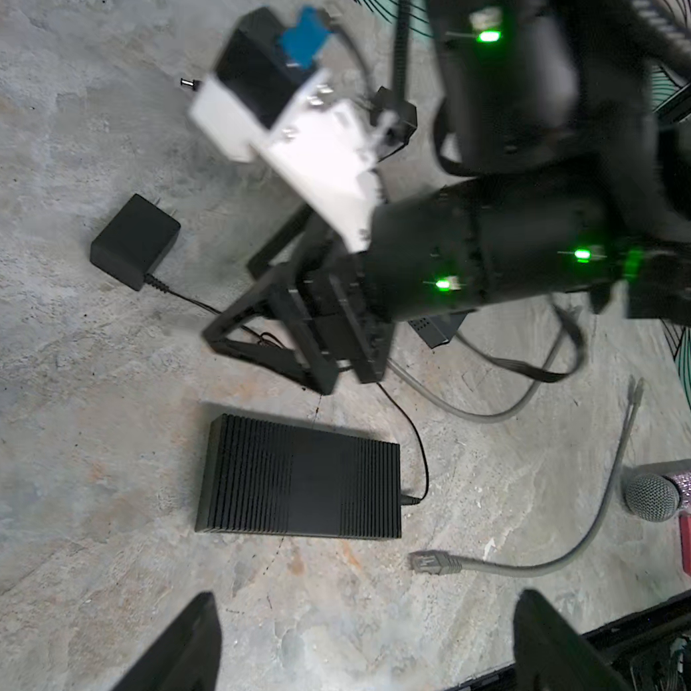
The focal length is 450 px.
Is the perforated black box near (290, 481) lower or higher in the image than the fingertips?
The perforated black box near (290, 481) is higher in the image.
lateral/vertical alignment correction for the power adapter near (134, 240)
Translate 14.9 centimetres to the left and 1.8 centimetres up.
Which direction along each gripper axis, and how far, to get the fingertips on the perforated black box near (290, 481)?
The TCP reaches the perforated black box near (290, 481) after a tool-frame translation of 4.8 centimetres to the left, 11.6 centimetres down and 16.8 centimetres forward.
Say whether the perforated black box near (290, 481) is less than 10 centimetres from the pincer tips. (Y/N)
N
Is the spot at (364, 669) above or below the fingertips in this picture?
In the picture, the spot at (364, 669) is below the fingertips.
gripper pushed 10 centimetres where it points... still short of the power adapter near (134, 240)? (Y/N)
Y
